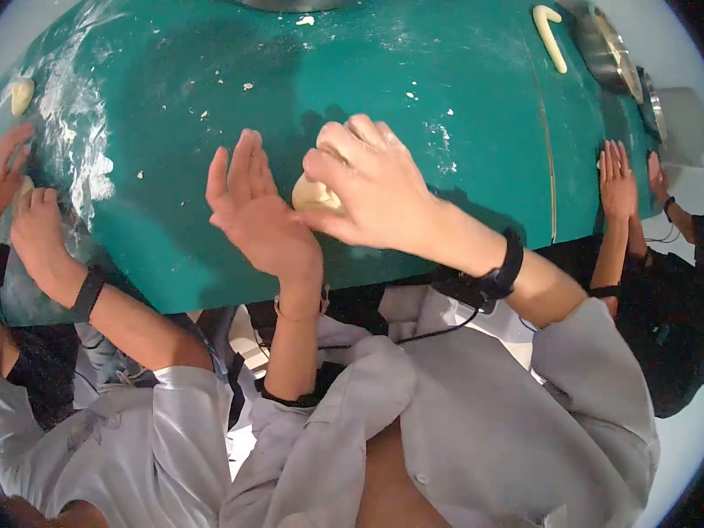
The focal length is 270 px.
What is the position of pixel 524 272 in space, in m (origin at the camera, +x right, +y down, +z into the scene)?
(0.167, 0.009, 0.224)

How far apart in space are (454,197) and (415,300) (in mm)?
210

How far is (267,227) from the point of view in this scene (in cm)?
21.3

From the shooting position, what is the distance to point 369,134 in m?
0.209

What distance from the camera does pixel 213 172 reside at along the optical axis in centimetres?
19.0

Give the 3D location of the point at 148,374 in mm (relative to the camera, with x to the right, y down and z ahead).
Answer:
(-270, 151, 265)

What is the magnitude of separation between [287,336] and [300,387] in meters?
0.074

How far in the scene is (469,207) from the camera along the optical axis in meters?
0.326

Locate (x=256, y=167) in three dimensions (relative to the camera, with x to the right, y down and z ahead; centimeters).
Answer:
(-9.0, -9.2, 23.4)

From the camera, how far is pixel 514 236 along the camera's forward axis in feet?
1.142

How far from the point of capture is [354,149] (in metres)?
0.200

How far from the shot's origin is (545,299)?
0.233 metres

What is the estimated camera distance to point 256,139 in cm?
22.0

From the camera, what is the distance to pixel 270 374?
0.284 meters
